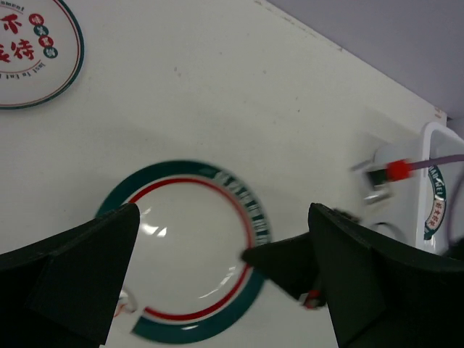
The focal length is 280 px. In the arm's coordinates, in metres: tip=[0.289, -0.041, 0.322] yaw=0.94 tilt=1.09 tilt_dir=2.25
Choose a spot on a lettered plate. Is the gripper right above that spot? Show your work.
Lettered plate: at (28, 54)
Where the gripper would land: (139, 215)
Gap right in the picture: about -0.161 m
Gap up in the picture: about 0.223 m
Picture right, in the arm's axes = (cos(yaw), sin(yaw)) = (cos(0.94), sin(0.94)) = (0.590, 0.808)
Picture up, in the arm's axes = (-sin(yaw), cos(yaw)) = (-0.808, 0.590)
Move = gap right * picture right + gap up * picture up = -0.161 * (0.590, 0.808) + 0.223 * (-0.808, 0.590) = (-0.275, 0.001) m
Target = tip + move = (0.289, -0.041) + (-0.275, 0.001) = (0.014, -0.040) m
Length of the move = sqrt((-0.275)^2 + 0.001^2) = 0.275 m
Lined up (within 0.02 m)? 0.275 >= 0.02, so no
